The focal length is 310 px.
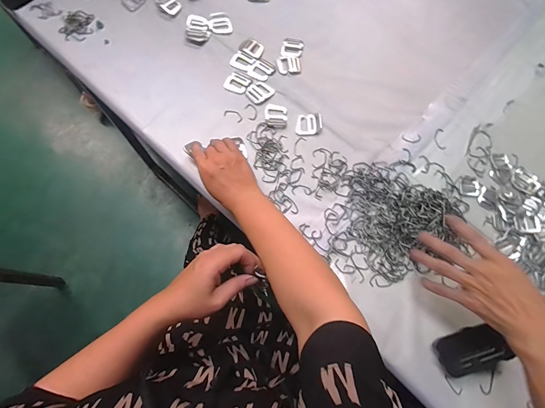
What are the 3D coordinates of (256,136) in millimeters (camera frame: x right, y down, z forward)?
(-27, -119, 556)

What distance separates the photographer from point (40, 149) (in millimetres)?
1411

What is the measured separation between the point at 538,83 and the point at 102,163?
152.4 centimetres

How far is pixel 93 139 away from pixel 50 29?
0.91 meters

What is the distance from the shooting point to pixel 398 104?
23.03 inches

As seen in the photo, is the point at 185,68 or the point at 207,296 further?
the point at 185,68

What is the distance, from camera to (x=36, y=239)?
4.348 feet

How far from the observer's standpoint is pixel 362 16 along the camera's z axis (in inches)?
25.62

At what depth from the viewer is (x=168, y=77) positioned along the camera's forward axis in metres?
0.60

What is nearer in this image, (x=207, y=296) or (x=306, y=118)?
(x=207, y=296)

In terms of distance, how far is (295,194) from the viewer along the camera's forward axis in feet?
1.72

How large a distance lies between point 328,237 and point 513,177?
348mm

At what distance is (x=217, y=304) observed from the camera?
363 millimetres

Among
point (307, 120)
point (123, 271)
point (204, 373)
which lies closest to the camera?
point (204, 373)

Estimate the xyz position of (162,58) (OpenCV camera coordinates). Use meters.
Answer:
(-0.214, -0.284, 0.614)

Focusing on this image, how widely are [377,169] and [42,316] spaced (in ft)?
4.47

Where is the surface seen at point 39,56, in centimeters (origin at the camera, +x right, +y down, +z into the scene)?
(-109.6, -69.7, 149.5)

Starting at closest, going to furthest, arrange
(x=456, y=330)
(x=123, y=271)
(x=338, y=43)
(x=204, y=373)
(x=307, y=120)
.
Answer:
(x=204, y=373)
(x=456, y=330)
(x=307, y=120)
(x=338, y=43)
(x=123, y=271)

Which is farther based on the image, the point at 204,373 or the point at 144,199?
the point at 144,199

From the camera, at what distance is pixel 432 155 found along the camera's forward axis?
1.821 ft

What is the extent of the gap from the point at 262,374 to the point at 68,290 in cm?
113.9

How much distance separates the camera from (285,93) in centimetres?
58.7

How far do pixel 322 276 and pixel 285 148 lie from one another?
26.8 centimetres
